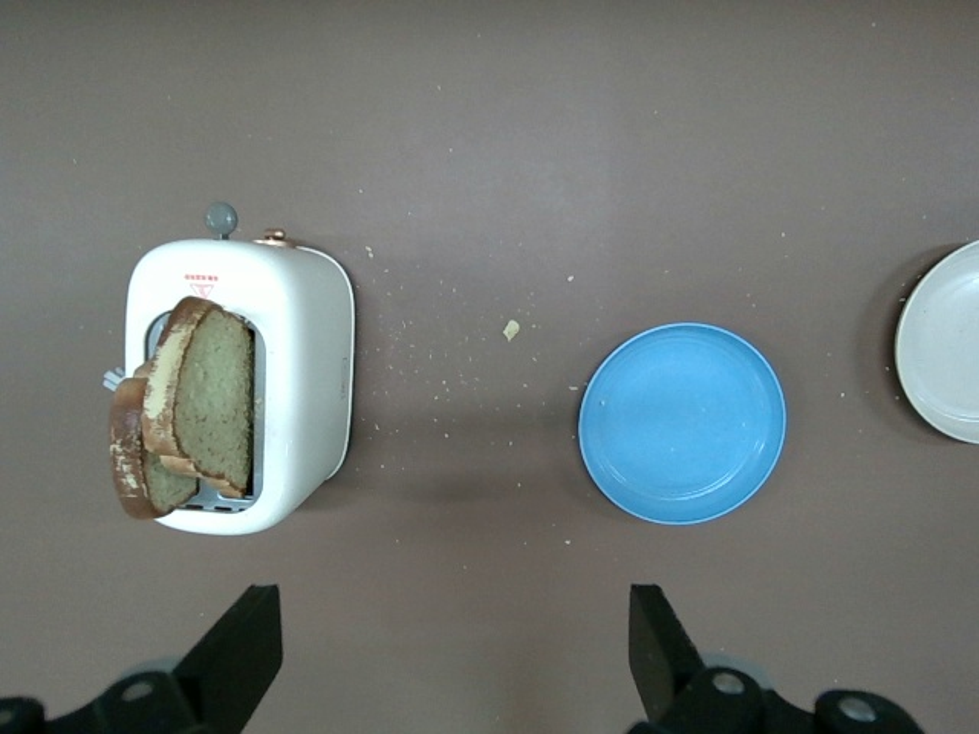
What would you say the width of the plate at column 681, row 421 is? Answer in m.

About 0.197m.

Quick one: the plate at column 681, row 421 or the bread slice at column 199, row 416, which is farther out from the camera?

The plate.

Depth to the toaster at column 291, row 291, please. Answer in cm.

About 43.3cm.

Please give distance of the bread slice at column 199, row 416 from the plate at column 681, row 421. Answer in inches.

About 16.9in.

